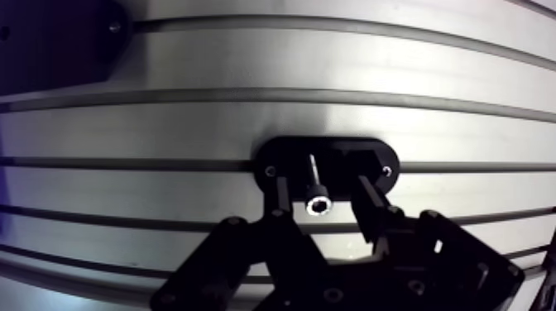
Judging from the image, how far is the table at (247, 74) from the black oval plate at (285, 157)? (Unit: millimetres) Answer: 61 mm
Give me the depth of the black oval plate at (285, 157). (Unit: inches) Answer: 8.3 in
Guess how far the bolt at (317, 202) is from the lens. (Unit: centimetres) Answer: 17.7 cm
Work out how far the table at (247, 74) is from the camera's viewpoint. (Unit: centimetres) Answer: 20.5 cm
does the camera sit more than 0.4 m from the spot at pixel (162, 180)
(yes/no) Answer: no
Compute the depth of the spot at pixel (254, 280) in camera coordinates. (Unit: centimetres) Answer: 25.5 cm
